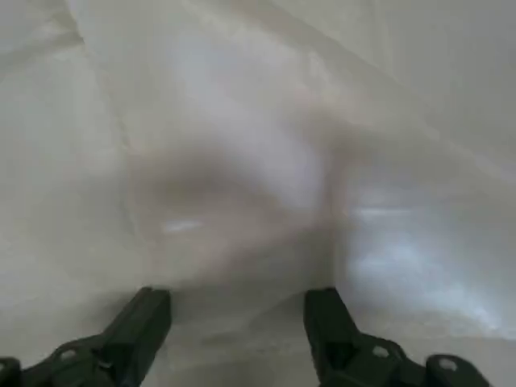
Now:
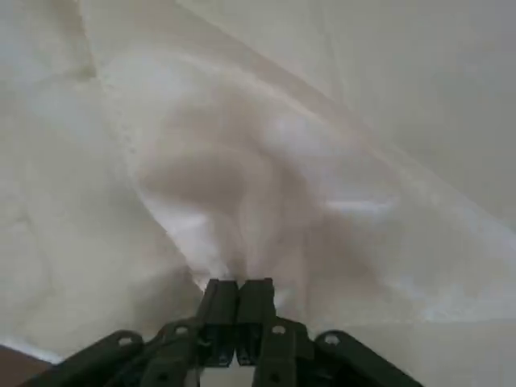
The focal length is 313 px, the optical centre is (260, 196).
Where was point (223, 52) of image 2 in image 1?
[227, 13]
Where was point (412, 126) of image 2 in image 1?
[485, 115]
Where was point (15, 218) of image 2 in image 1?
out of view
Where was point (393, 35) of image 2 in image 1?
out of view
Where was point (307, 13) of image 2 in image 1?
out of view
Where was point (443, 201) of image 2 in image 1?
out of view
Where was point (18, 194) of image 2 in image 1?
out of view
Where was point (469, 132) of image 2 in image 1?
out of view
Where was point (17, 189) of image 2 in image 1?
out of view
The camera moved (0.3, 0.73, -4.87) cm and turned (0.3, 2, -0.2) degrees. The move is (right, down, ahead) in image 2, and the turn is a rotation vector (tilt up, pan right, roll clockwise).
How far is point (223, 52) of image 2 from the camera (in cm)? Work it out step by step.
Same point in image 1: (227, 13)
Lens distortion: small
With the camera's turn undone = (227, 13) rotated by (-0.3, -2, 0.2) degrees = (217, 14)
Shift in y = 14 - 52 = -38 px
Pixels from centre = 14 - 196 = -182 px
Depth = (focal length * move down - pixels from centre * move ahead) / shift = (313 * 0.73 - (-182) * (-4.87)) / (-38) = (228.49 - 886.34) / (-38) = -657.85 / (-38) = 17.3 cm
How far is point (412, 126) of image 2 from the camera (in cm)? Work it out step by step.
Same point in image 1: (485, 115)
Lens distortion: small
With the camera's turn undone = (485, 115) rotated by (-0.3, -2, 0.2) degrees = (469, 119)
Shift in x = 469 - 412 = 57 px
Pixels from centre = 469 - 260 = 209 px
Depth = (focal length * move right - pixels from centre * move ahead) / shift = (313 * 0.3 - 209 * (-4.87)) / 57 = (93.9 - (-1017.83)) / 57 = 1111.73 / 57 = 19.5 cm
